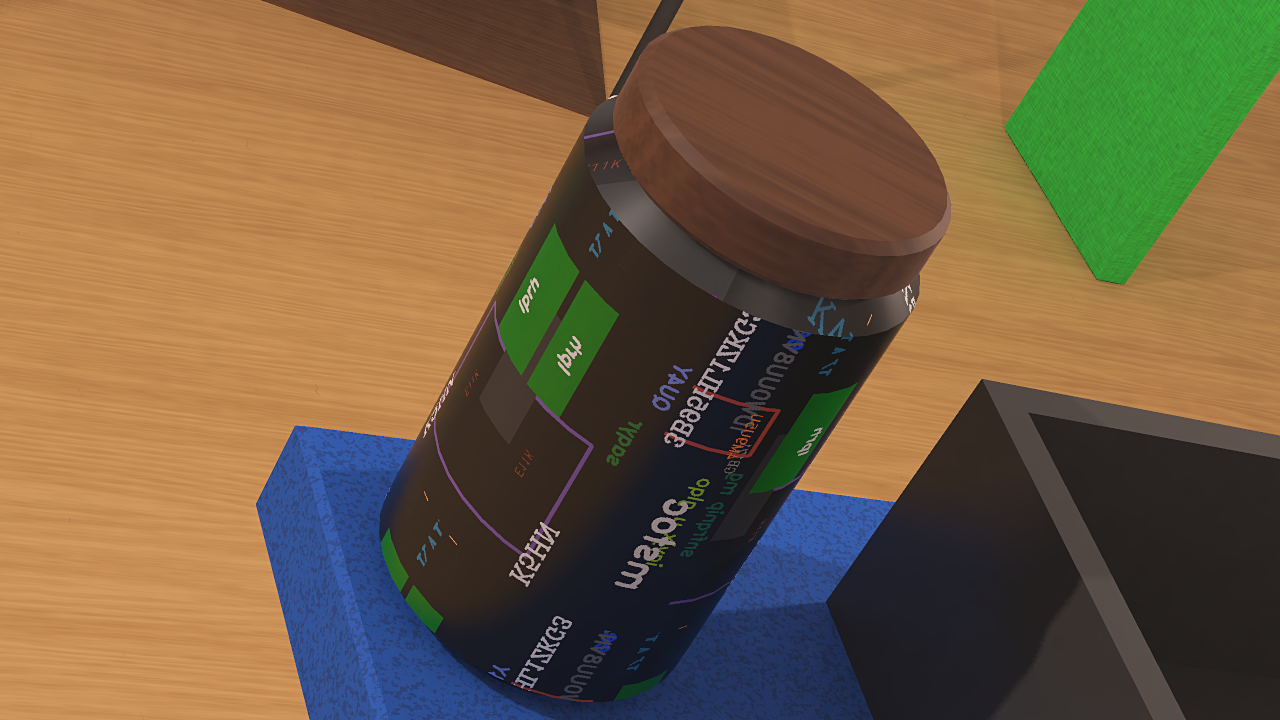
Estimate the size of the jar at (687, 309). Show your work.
Physical size ≈ 14.5 cm
Endpoints: (459, 656), (844, 72)
Size in pixels = √((844 - 459)² + (656 - 72)²) = 699 px
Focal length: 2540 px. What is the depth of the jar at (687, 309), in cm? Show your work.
Depth = focal length × physical size / size in pixels = 2540 × 14.5 / 699 = 52.7 cm
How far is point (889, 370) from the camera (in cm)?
243.2
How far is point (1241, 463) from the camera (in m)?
0.599
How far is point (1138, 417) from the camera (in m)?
0.587
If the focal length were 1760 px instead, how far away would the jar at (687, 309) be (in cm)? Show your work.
Depth = focal length × physical size / size in pixels = 1760 × 14.5 / 699 = 36.5 cm
